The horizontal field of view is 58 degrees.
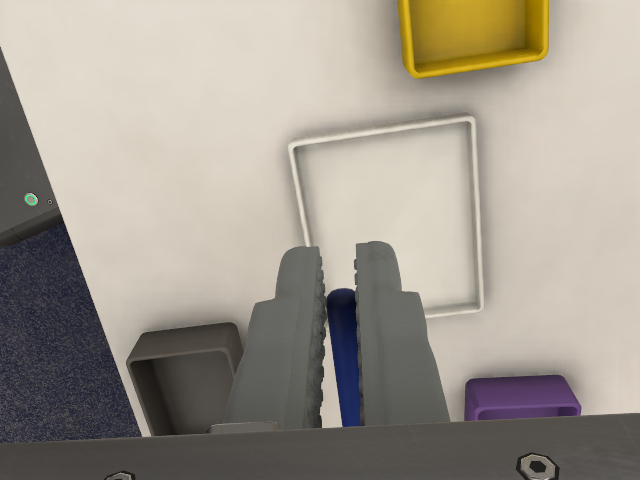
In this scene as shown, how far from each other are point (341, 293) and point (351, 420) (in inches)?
1.73

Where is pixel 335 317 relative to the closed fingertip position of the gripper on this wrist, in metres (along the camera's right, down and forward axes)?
(-0.001, 0.012, 0.002)

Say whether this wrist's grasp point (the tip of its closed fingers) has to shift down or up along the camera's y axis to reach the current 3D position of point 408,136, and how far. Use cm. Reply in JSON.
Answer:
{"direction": "up", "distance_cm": 6.6}

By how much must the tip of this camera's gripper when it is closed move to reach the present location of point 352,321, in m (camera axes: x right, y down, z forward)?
(0.004, 0.014, 0.002)

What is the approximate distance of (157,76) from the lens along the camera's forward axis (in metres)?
0.30

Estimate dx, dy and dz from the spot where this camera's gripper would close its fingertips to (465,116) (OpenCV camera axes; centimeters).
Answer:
(7.0, -7.4, 13.4)

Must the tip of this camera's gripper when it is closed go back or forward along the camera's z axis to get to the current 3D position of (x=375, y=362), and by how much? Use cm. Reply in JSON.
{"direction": "back", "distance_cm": 5.5}

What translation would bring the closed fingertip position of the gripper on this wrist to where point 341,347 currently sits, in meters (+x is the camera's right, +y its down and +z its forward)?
(0.001, 0.022, 0.005)

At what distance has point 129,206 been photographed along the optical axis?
13.19 inches

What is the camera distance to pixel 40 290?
3.887 ft

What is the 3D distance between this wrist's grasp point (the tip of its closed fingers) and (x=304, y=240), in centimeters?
17.8

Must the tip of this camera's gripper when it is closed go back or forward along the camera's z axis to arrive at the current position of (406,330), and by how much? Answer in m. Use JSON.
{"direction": "back", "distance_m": 0.047}

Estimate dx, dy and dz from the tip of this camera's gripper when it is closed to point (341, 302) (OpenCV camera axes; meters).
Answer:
(0.000, 0.008, 0.000)

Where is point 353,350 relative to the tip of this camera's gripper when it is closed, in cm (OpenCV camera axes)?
(0.4, 2.3, 0.6)

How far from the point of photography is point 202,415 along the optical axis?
39.4 centimetres

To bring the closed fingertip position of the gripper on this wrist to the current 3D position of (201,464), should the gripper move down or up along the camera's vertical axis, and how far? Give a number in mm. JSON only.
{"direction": "down", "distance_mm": 18}

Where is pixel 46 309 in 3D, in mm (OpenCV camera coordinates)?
(-576, 146, 1203)

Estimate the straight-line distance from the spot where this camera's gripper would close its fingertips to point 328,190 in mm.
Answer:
165
